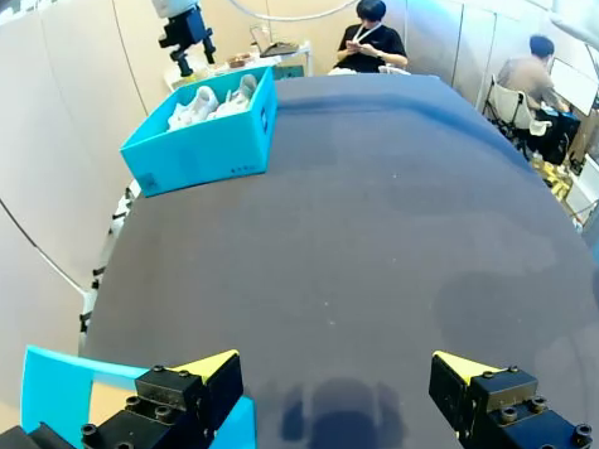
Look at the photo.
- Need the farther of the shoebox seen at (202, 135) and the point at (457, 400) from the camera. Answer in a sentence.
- From the camera's viewpoint, the farther of the shoebox seen at (202, 135) and the point at (457, 400) is the shoebox seen at (202, 135).
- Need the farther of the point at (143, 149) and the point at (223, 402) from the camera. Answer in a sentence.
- From the camera's viewpoint, the farther of the point at (143, 149) and the point at (223, 402) is the point at (143, 149).
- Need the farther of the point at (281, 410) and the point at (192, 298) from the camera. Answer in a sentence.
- From the camera's viewpoint, the farther of the point at (281, 410) and the point at (192, 298) is the point at (192, 298).
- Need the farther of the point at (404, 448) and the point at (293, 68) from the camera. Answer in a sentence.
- From the camera's viewpoint, the farther of the point at (404, 448) and the point at (293, 68) is the point at (293, 68).
